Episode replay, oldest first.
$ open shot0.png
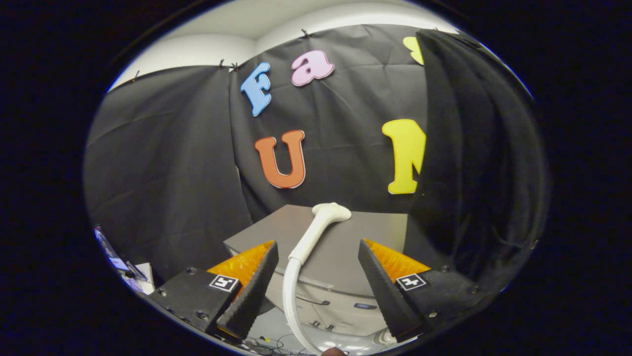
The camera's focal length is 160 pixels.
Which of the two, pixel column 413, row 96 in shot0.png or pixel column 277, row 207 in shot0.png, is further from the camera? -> Pixel column 277, row 207 in shot0.png.
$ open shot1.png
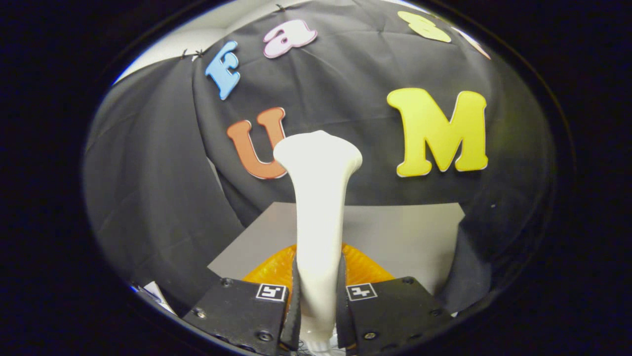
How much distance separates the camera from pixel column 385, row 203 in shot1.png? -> Around 510 mm.
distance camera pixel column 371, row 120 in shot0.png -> Around 528 mm.
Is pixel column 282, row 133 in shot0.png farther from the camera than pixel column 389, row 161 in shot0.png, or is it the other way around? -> Pixel column 282, row 133 in shot0.png.
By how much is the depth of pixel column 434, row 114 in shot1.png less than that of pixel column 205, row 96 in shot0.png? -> 270 mm.
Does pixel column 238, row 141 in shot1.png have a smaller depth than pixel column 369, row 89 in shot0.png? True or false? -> False.
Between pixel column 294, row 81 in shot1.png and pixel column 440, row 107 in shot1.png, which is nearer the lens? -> Pixel column 440, row 107 in shot1.png.
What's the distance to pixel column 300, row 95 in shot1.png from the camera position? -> Around 432 mm.
